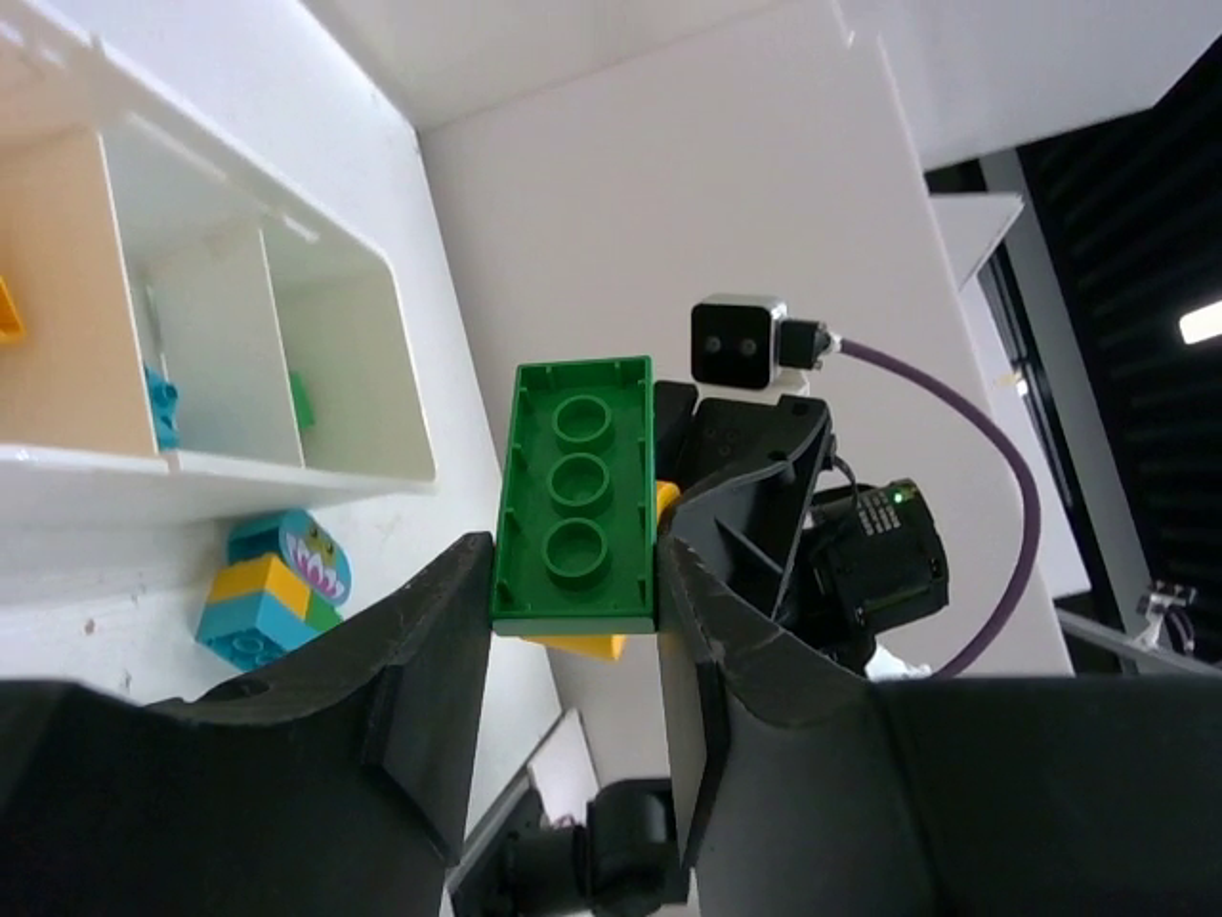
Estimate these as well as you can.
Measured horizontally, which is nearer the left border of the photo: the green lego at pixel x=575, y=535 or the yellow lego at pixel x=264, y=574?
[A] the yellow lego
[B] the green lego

[A]

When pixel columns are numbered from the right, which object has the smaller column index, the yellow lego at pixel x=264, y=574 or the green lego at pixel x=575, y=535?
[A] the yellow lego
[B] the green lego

[B]

